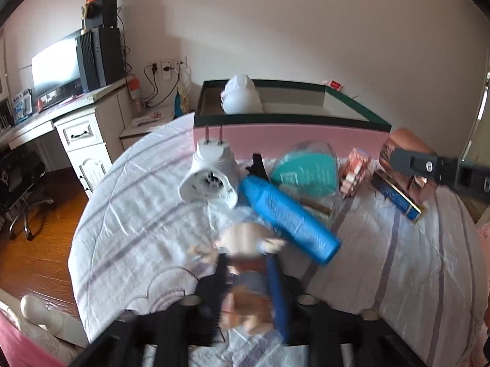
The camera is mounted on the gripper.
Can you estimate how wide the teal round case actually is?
3.8 cm
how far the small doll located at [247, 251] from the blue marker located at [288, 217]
4.4 cm
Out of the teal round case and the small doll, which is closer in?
the small doll
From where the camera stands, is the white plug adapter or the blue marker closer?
the blue marker
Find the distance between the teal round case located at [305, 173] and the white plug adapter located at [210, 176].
8.6 cm
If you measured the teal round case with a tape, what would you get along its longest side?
5.9 cm
